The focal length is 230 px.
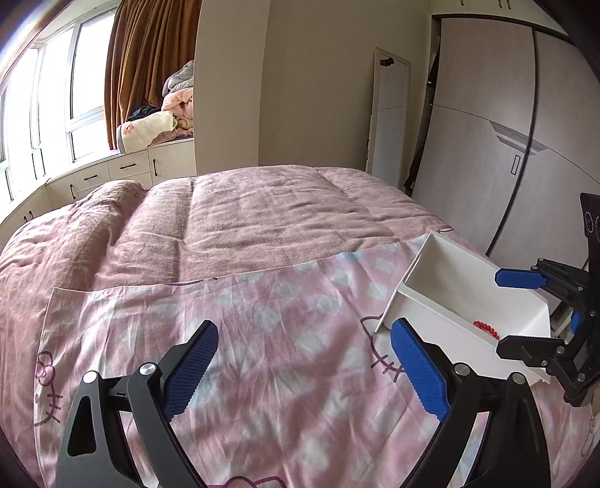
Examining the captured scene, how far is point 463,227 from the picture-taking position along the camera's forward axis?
1.457m

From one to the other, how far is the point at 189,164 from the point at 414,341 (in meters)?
1.683

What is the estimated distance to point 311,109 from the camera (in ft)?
4.162

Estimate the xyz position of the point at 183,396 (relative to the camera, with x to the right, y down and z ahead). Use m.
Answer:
(-0.046, 0.053, 0.069)

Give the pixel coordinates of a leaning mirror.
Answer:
(387, 112)

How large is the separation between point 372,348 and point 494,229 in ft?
5.187

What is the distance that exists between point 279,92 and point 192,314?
4.486 ft

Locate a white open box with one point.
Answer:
(438, 300)

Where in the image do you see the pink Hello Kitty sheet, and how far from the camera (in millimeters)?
[263,337], 294 millimeters

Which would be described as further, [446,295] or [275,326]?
[446,295]

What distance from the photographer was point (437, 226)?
55.1 centimetres

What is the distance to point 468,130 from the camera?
1.174 metres

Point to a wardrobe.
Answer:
[506, 131]

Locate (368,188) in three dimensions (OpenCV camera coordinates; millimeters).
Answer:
(226, -244, 744)

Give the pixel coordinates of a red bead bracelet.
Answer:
(486, 329)

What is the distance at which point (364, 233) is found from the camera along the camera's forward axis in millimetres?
518

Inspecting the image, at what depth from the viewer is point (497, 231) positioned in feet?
3.877

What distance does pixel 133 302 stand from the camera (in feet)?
0.925

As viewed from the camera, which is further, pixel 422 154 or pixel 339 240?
pixel 422 154

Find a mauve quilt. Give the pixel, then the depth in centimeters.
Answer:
[263, 213], 56.5 centimeters

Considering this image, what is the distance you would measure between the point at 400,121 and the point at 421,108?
0.298m

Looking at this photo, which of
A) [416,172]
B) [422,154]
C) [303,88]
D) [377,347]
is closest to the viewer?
[377,347]

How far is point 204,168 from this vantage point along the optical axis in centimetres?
118.9
